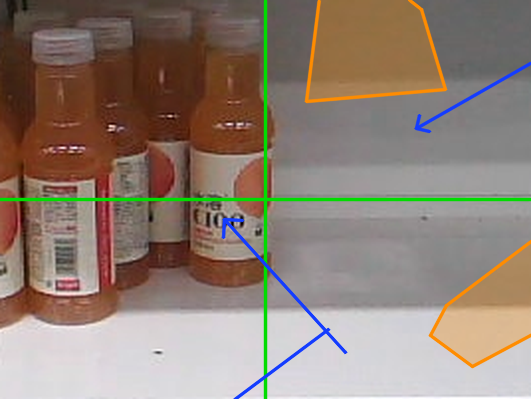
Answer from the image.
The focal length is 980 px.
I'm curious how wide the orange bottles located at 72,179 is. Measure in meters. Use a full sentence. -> A grasp on the orange bottles located at 72,179 requires a jaw opening of about 0.056 m.
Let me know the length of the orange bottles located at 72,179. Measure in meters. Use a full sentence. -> Based on the photo, the length of the orange bottles located at 72,179 is estimated at 0.197 m.
